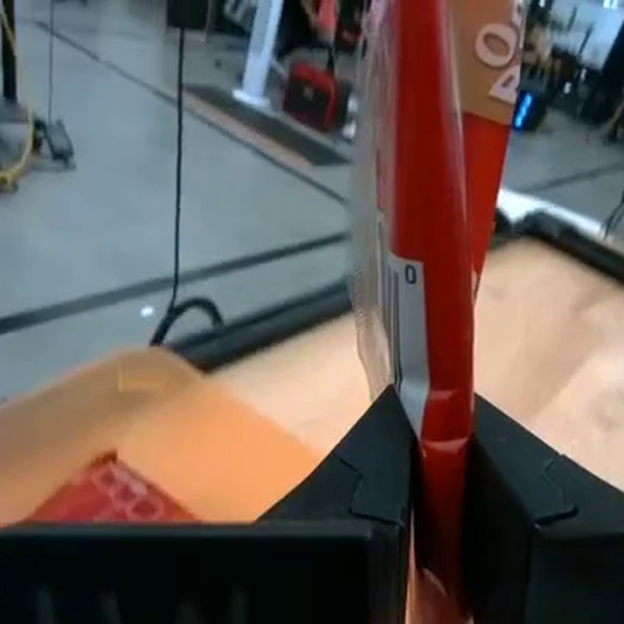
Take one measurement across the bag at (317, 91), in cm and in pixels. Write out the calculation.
Physical size ≈ 38.5 cm
Edges: (305, 123), (326, 72)
Size in the image = √((326 − 305)² + (123 − 72)²) = 55 px
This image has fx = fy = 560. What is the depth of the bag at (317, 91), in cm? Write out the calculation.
Depth = focal length × physical size ÷ size in the image = 560 × 38.5 ÷ 55 = 392.0 cm
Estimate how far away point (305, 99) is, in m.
4.018
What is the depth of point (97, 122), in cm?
304.3
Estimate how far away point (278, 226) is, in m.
2.602
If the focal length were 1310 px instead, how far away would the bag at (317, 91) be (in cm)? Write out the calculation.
Depth = focal length × physical size ÷ size in the image = 1310 × 38.5 ÷ 55 = 917.0 cm
